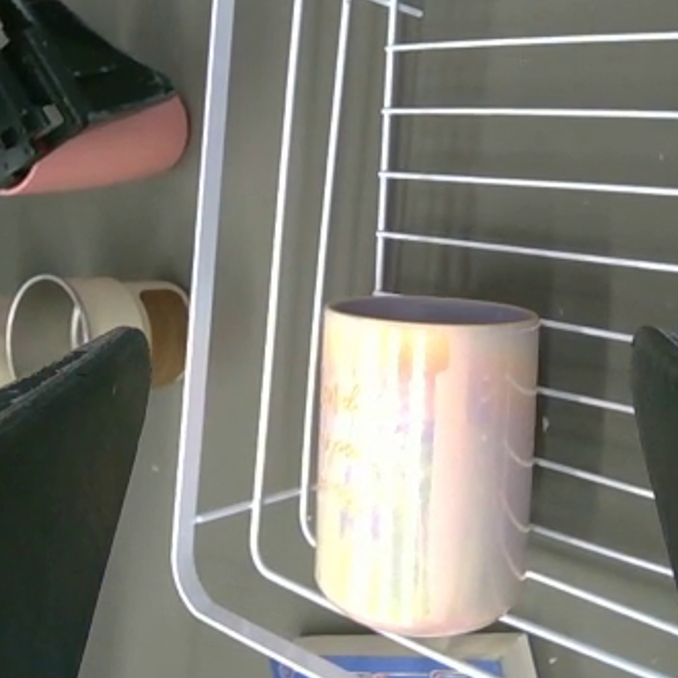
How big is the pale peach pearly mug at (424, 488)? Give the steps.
Actual span ≈ 13.5 cm
Edge pixels: (420, 636), (431, 299)
Apparent span = √((431 − 420)² + (636 − 299)²) = 337 px
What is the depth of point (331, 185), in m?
0.418
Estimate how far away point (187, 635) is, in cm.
49.6
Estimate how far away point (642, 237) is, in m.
0.341
